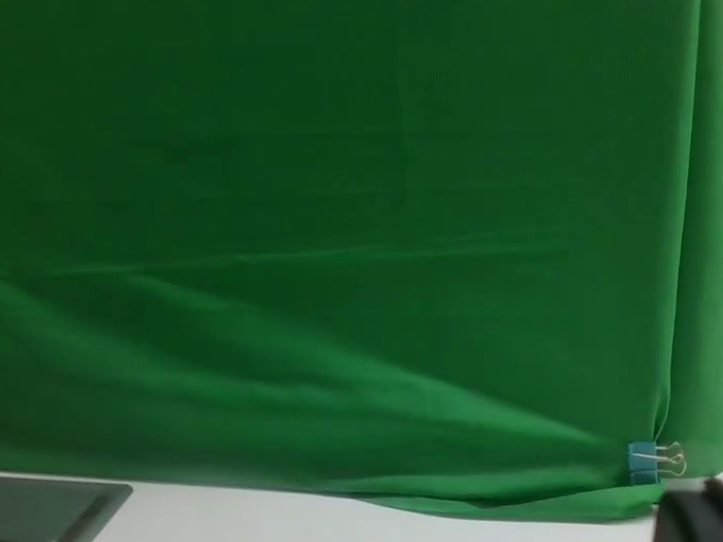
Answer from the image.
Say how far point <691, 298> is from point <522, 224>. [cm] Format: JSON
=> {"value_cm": 12.9}
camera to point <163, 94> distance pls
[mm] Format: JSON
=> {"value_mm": 664}
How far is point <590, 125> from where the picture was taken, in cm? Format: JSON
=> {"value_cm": 60.9}
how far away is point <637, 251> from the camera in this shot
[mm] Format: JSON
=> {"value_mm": 635}
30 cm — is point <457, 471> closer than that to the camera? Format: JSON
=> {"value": false}
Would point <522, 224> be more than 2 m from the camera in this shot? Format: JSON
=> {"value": false}
